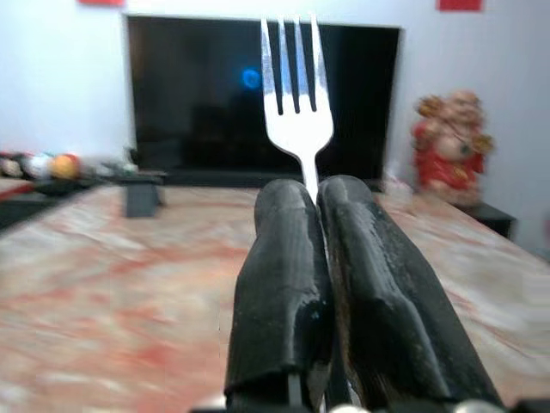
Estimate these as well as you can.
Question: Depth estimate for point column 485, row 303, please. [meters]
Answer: About 0.429 meters.

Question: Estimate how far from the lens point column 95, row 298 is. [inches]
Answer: The depth is 16.4 inches.

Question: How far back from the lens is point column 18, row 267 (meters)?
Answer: Point column 18, row 267 sits about 0.486 meters away.

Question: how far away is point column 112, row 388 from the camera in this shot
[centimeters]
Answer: I'd estimate 28.8 centimeters.

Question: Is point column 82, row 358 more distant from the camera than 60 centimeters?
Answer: nope

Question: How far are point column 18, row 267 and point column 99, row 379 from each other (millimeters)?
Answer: Close to 289 millimeters.

